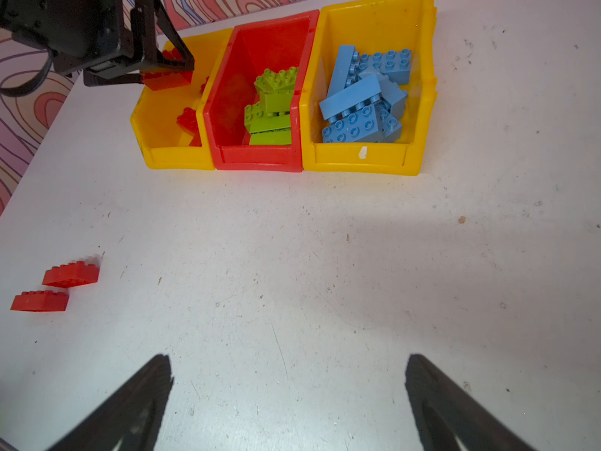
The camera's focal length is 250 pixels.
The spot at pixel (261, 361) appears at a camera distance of 10.1 inches.
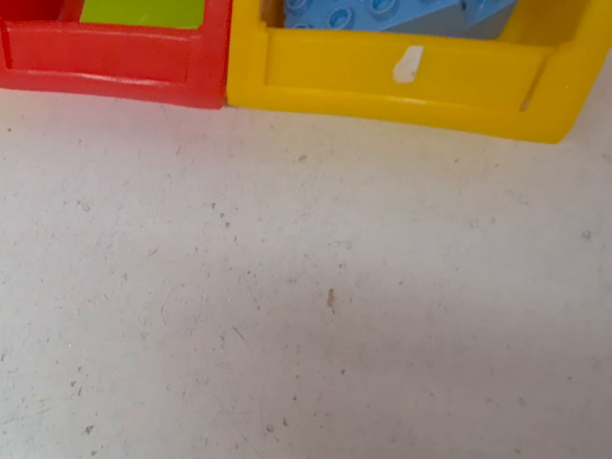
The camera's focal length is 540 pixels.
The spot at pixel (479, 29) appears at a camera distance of 10.2 inches.
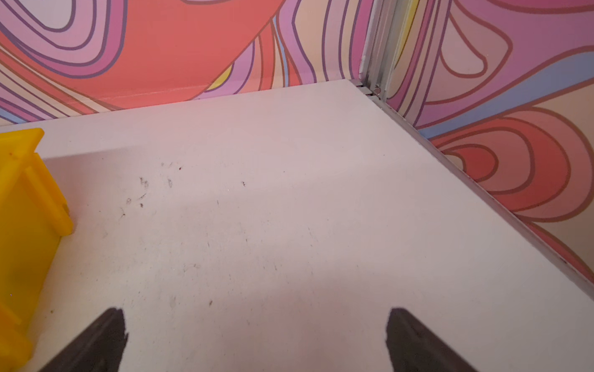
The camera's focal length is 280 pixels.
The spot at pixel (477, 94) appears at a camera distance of 13.6 inches.
